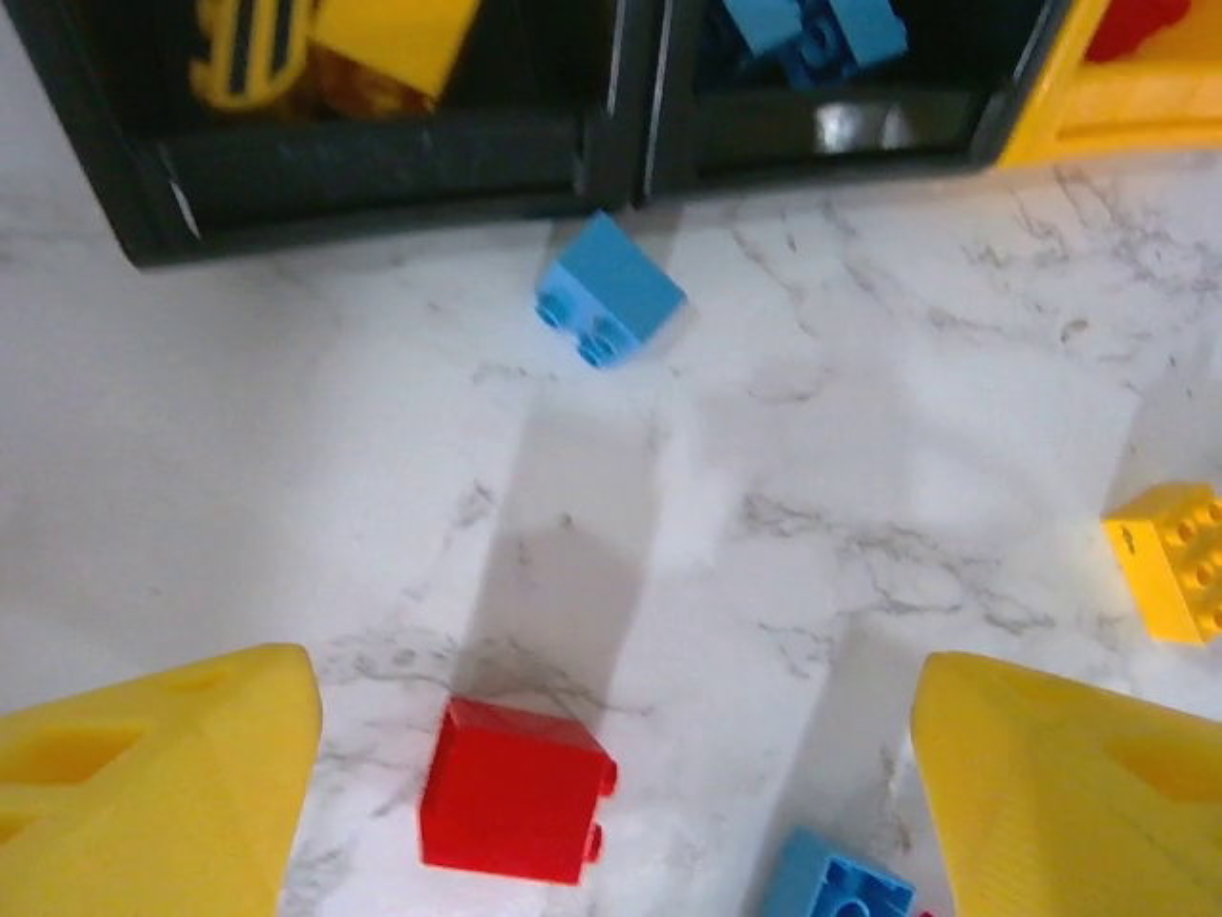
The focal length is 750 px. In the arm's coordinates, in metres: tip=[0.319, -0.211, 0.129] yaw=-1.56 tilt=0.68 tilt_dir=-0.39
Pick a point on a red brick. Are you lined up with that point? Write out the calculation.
Red brick: pixel (512, 789)
Going straight down, the gripper lands at: (488, 604)
Error right in the image ≈ 0.003 m
Error up in the image ≈ -0.040 m
Image right, in the arm's axes = (cos(yaw), sin(yaw)) = (cos(-1.56), sin(-1.56)) = (0.011, -1.000)
Image up, in the arm's axes = (-sin(yaw), cos(yaw)) = (1.000, 0.011)
Move = error right * image right + error up * image up = 0.003 * (0.011, -1.000) + (-0.040) * (1.000, 0.011) = (-0.040, -0.003) m
Goal = tip + move = (0.319, -0.211) + (-0.040, -0.003) = (0.279, -0.214) m
Length of the move = sqrt((-0.040)^2 + (-0.003)^2) = 0.040 m
Lined up (within 0.02 m)? 0.040 >= 0.02, so no
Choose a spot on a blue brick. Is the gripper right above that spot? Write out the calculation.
Blue brick: pixel (608, 293)
Going straight down, the gripper lands at: (488, 604)
Error right in the image ≈ 0.024 m
Error up in the image ≈ 0.081 m
Image right, in the arm's axes = (cos(yaw), sin(yaw)) = (cos(-1.56), sin(-1.56)) = (0.011, -1.000)
Image up, in the arm's axes = (-sin(yaw), cos(yaw)) = (1.000, 0.011)
Move = error right * image right + error up * image up = 0.024 * (0.011, -1.000) + 0.081 * (1.000, 0.011) = (0.081, -0.023) m
Goal = tip + move = (0.319, -0.211) + (0.081, -0.023) = (0.400, -0.234) m
Length of the move = sqrt(0.081^2 + (-0.023)^2) = 0.084 m
Lined up (within 0.02 m)? 0.084 >= 0.02, so no
